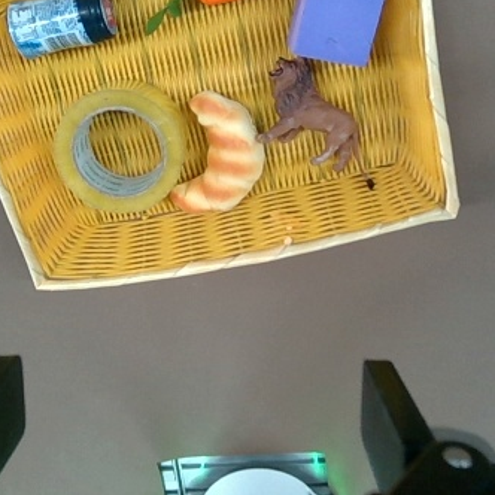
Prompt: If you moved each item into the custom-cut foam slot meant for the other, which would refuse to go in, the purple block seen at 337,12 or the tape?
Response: the tape

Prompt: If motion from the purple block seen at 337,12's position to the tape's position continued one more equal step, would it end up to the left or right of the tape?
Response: left

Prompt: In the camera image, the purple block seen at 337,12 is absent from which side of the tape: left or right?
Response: left

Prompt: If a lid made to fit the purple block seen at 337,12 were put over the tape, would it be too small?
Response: yes

